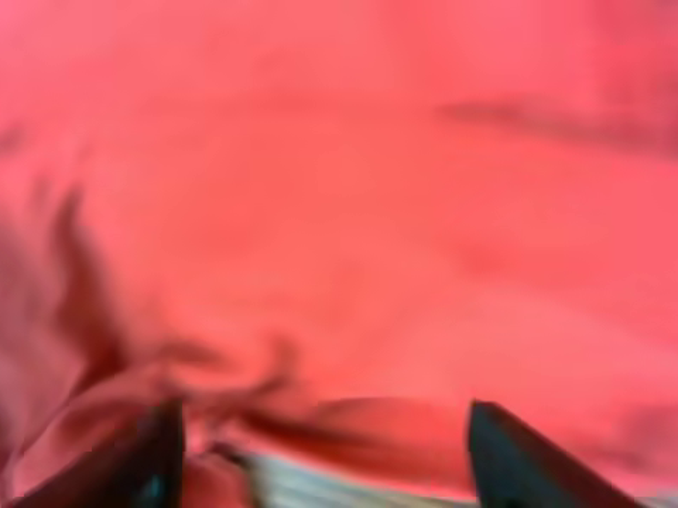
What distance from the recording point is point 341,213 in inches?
6.47

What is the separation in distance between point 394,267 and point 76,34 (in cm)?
17.0

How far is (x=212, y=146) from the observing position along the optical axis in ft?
0.587

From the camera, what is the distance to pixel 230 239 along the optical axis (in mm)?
181

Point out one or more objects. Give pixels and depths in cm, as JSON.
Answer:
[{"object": "red garment", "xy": [355, 184], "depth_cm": 16.1}]

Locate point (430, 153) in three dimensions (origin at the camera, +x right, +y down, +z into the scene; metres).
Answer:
(0.030, -0.033, 0.151)

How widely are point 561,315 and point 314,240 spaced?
86 mm

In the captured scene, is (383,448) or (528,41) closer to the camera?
(528,41)

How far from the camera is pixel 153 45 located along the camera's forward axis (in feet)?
0.600

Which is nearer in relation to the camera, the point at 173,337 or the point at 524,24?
the point at 524,24

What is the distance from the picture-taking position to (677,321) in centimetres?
13.3

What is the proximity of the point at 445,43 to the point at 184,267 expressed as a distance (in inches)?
5.15

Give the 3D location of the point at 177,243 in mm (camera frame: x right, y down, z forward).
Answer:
(-67, -4, 191)

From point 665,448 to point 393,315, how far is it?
9.2 centimetres

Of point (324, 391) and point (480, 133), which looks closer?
point (480, 133)

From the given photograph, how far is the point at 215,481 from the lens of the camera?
0.655 feet

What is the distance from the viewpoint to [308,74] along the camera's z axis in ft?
0.531

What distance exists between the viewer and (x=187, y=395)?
0.648ft
